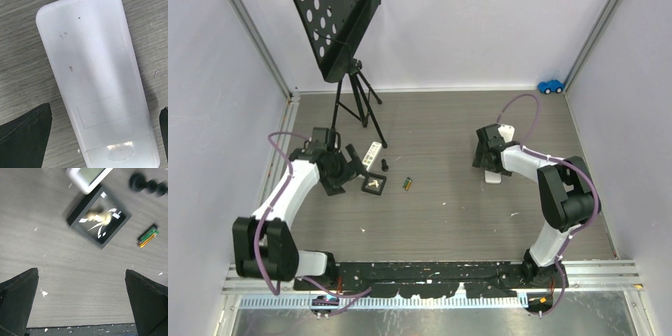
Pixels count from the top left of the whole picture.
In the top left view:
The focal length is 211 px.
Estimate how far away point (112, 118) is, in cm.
14.3
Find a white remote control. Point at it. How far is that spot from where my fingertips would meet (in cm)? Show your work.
Where the fingertips would meet: pixel (105, 111), depth ≈ 14.9 cm
White remote control: pixel (96, 82), depth ≈ 13.6 cm
Ahead = object depth - fingertip depth = 13.6 - 14.9 = -1.3 cm
Right of the fingertips ≈ -0.5 cm
Down from the fingertips ≈ -2.0 cm
Distance = √(ahead² + right² + down²) = √((-1.3)² + (-0.5)² + (-2.0)²) = 2.4 cm
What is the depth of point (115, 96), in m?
0.14
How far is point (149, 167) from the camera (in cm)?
15.5
